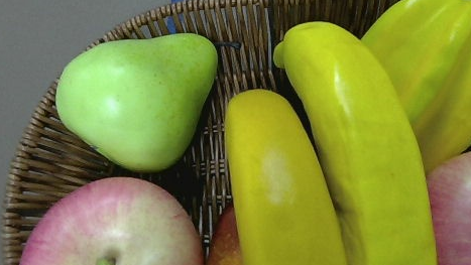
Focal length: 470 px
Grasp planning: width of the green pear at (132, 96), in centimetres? Looks like 7.2 centimetres.
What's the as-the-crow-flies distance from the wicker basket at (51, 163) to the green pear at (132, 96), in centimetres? It comes to 8.4 centimetres.
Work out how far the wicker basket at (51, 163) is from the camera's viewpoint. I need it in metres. 0.269 metres or so.
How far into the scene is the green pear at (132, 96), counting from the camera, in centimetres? Approximately 22.1 centimetres.
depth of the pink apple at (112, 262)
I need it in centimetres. It's about 20.1 centimetres away.
